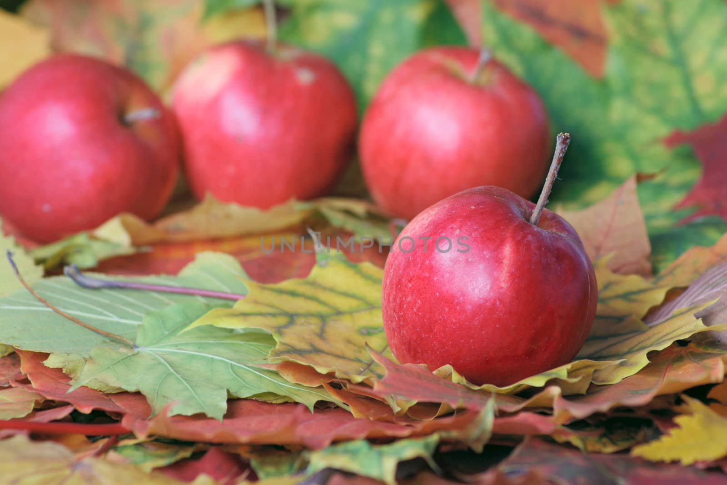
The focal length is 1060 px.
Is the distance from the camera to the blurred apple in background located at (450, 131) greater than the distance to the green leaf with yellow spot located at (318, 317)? yes
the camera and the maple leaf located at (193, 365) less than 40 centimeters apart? yes
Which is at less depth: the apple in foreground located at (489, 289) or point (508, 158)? the apple in foreground located at (489, 289)
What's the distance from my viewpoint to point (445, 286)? 28.9 centimeters
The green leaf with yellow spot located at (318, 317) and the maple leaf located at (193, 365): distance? 4.0 centimeters
